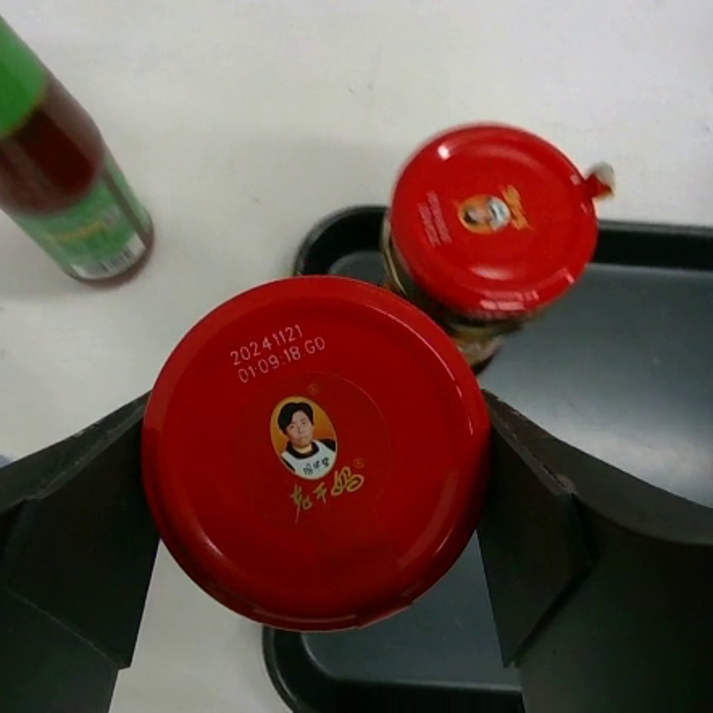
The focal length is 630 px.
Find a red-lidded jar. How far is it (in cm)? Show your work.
Position in the image: (316, 415)
Opposite edges: (316, 278), (316, 629)
Apparent span = 629 − 278 = 351 px
True span ≈ 6.4 cm
Distance from the camera = focal length × true span / apparent span = 630 × 6.4 / 351 = 11.5 cm
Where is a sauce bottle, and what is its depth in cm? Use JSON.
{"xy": [23, 139], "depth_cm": 21.7}
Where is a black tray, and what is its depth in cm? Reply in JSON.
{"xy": [700, 362], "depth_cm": 32.6}
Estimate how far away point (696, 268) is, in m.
0.339
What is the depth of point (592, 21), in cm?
39.0
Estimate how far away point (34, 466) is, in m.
0.096
